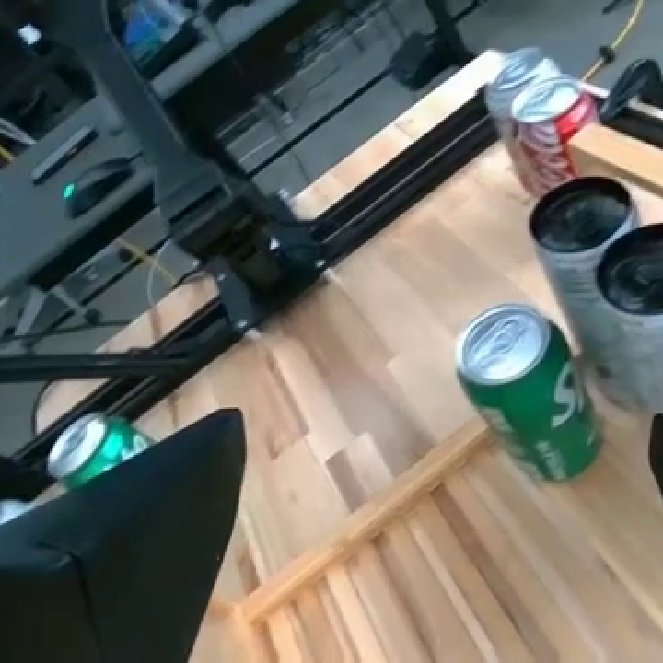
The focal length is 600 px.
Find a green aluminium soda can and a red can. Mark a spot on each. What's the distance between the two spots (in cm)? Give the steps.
Green aluminium soda can: at (516, 367), depth ~ 31.5 cm
Red can: at (553, 109), depth ~ 44.6 cm
Difference across the image ~ 19.3 cm
Depth difference = 44.6 - 31.5 = 13.1 cm
Distance = sqrt(difference across the image**2 + depth difference**2) = sqrt(19.3**2 + 13.1**2) = 23.3 cm
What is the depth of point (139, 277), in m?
2.78
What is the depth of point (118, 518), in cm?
6.6
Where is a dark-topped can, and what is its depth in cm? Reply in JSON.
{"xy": [582, 214], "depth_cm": 31.5}
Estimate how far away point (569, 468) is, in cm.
37.9
